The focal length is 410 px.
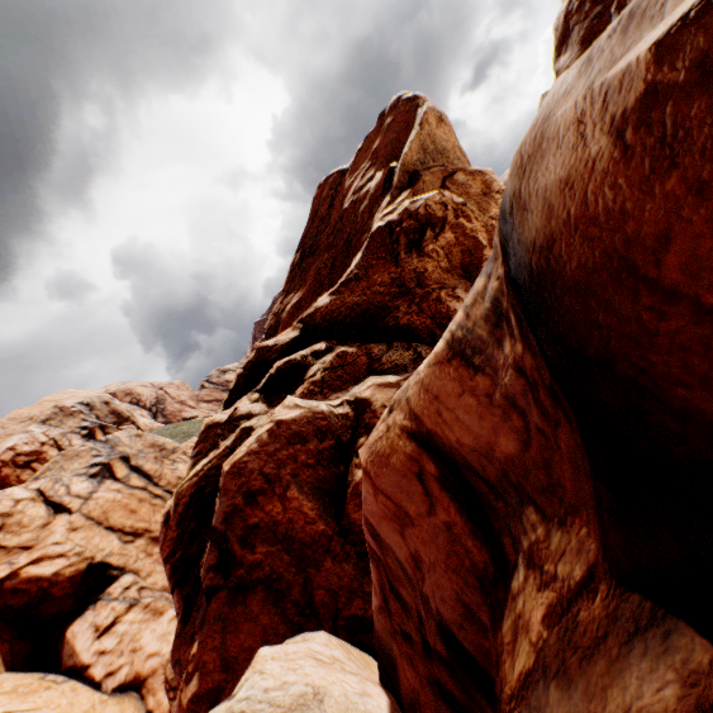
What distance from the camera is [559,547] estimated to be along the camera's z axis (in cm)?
377

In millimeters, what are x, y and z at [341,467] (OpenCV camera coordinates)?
(-405, 2909, 10463)

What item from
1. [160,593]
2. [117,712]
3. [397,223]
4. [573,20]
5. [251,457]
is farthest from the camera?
[573,20]

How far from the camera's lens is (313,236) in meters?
23.0

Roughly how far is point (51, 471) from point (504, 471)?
34.9 m

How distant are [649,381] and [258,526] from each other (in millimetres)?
8875

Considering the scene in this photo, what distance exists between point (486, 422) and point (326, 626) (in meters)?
7.11

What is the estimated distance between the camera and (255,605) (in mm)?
9357

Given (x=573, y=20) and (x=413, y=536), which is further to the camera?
(x=573, y=20)

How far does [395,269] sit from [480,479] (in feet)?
34.4

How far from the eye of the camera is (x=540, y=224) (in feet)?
13.1

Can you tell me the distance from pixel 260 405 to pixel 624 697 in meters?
11.9

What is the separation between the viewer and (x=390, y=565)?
627 cm

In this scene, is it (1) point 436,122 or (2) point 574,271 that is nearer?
(2) point 574,271

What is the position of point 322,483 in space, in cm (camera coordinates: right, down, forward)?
(-88, 323, 1019)

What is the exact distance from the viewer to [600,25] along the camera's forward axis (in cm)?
2465

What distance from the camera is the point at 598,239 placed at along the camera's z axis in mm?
3118

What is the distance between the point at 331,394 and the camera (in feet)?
41.2

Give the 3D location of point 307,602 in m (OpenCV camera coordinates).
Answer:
(-1.17, 5.80, 9.36)

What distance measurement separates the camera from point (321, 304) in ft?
49.7

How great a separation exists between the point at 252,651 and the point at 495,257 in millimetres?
9547

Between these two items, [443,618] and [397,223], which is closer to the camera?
[443,618]

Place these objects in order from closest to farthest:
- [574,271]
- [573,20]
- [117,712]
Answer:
[574,271] < [117,712] < [573,20]
